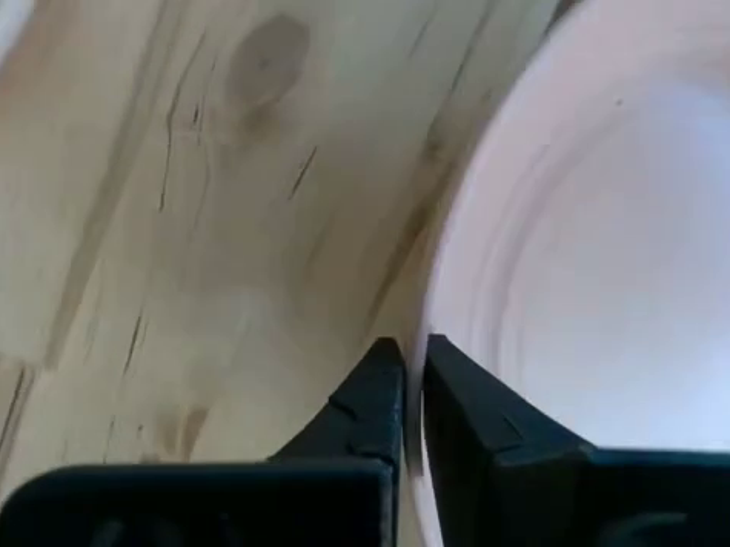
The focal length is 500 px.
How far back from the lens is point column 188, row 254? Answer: 13.9 centimetres.
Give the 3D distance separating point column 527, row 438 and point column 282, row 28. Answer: 11.7 centimetres.
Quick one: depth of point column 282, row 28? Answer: 13.1 centimetres.
